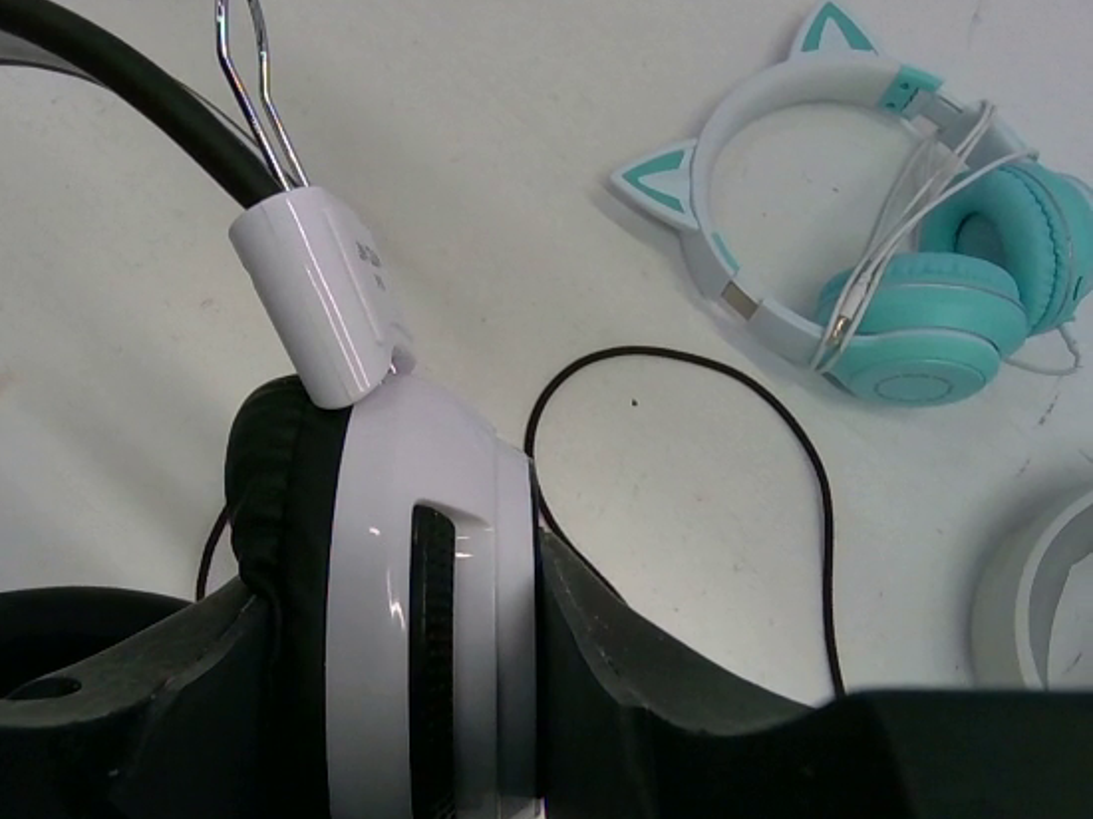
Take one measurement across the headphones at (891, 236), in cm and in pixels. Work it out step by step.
Real span ≈ 18.6 cm
Edge pixels: (724, 97), (1020, 344)
Span in the image = √((1020 - 724)² + (344 - 97)²) = 386 px
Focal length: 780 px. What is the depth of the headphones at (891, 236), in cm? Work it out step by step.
Depth = focal length × real span / span in the image = 780 × 18.6 / 386 = 37.6 cm
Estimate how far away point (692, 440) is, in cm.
40.1
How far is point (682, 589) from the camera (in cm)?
39.1
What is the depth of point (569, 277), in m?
0.407
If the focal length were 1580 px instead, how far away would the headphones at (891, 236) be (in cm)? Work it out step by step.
Depth = focal length × real span / span in the image = 1580 × 18.6 / 386 = 76.1 cm
